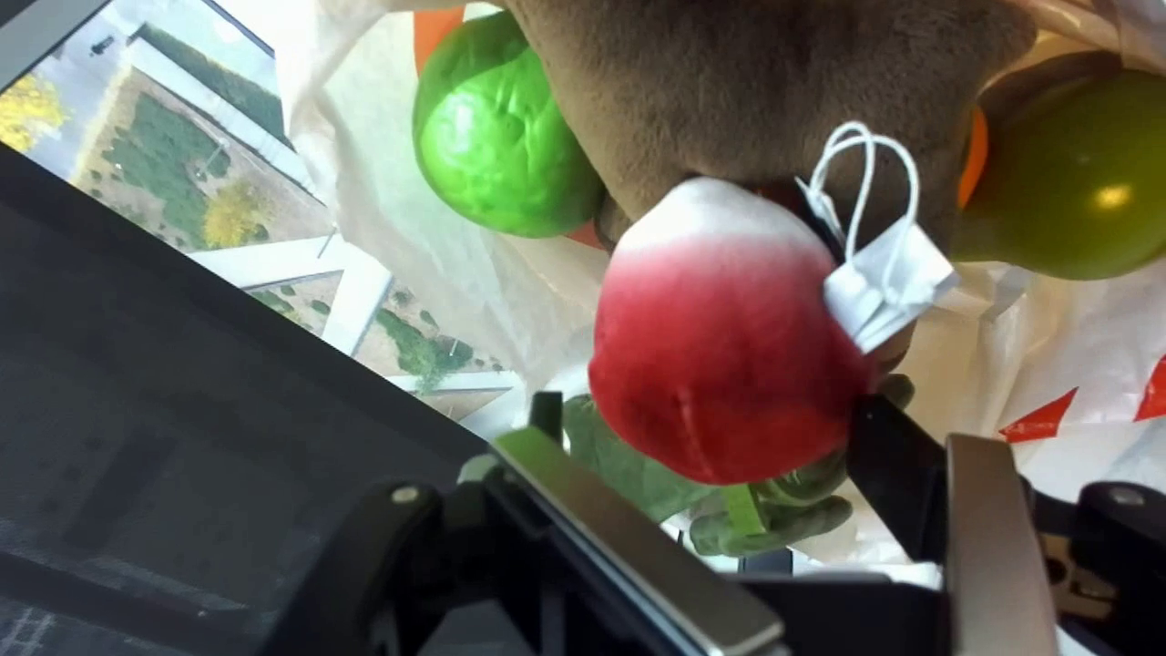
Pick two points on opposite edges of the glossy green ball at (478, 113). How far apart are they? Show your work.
Real size ≈ 6.7 cm
Endpoints: (442, 40), (541, 238)
Apparent size = √((541 − 442)² + (238 − 40)²) = 221 px
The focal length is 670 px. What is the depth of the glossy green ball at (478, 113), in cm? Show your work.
Distance from the camera = focal length × real size / apparent size = 670 × 6.7 / 221 = 20.3 cm
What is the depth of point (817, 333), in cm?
14.5
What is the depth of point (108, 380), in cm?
73.3
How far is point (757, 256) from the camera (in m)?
0.144
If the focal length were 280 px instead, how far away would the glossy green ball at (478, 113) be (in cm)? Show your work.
Distance from the camera = focal length × real size / apparent size = 280 × 6.7 / 221 = 8.5 cm
